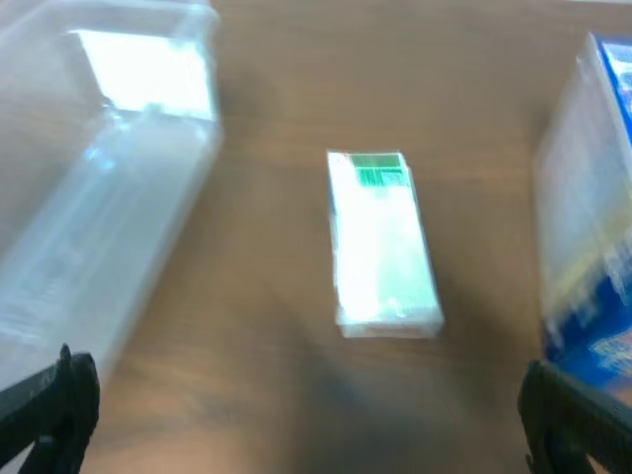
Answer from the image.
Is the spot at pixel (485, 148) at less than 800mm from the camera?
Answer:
yes
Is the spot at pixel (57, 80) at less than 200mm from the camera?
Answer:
no
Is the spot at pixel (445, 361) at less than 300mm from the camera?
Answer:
yes
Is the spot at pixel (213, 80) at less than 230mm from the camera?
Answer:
no
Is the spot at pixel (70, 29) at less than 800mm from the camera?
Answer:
yes
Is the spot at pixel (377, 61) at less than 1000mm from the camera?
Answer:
yes
